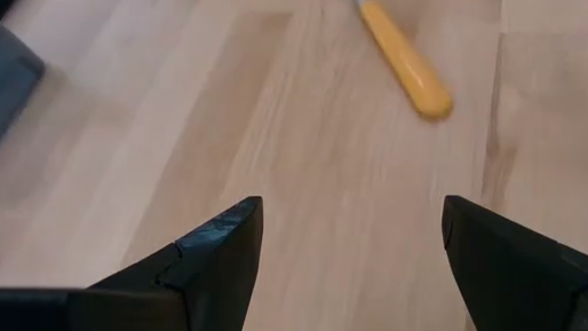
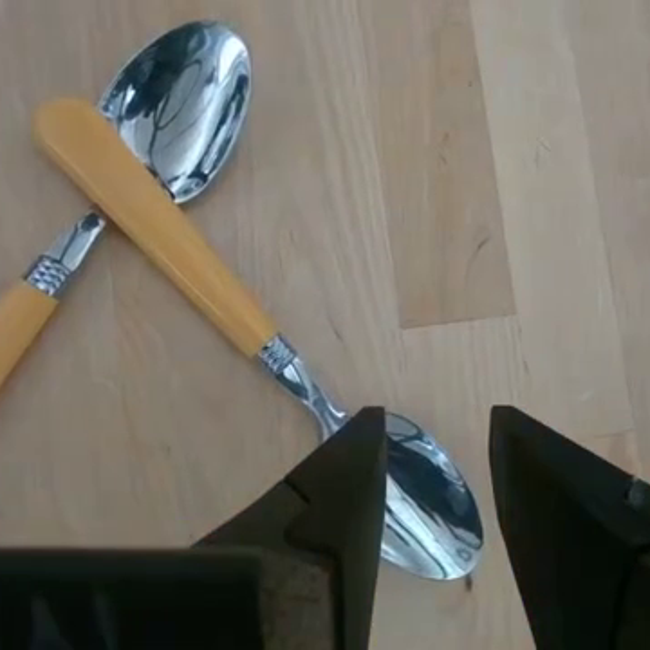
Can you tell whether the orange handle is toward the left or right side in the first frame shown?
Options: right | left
right

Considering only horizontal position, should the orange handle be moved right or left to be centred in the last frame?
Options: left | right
right

